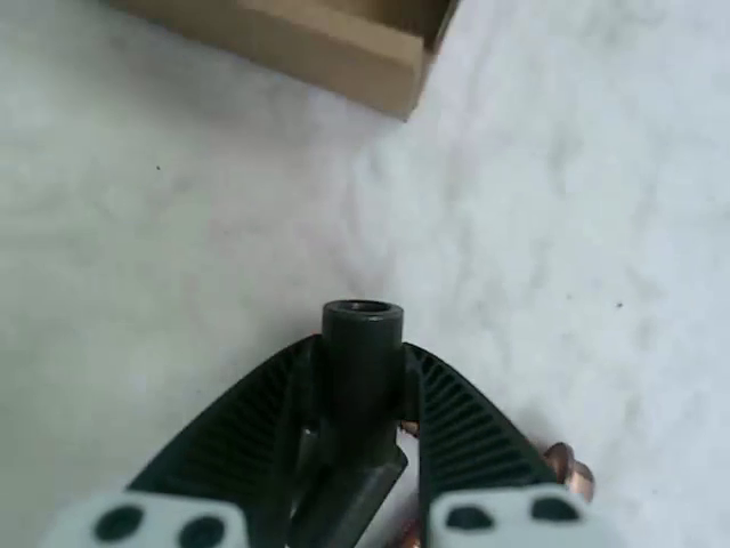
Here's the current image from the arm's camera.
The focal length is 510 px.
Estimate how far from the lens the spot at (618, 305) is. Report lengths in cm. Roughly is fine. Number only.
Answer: 14
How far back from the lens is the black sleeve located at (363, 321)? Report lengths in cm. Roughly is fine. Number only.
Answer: 11
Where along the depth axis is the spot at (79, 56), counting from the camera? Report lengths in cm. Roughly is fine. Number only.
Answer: 14
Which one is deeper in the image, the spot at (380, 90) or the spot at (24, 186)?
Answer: spot at (24, 186)
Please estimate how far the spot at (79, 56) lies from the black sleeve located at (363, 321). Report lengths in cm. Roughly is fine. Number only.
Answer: 11
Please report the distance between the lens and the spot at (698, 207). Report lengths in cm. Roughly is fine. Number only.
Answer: 14
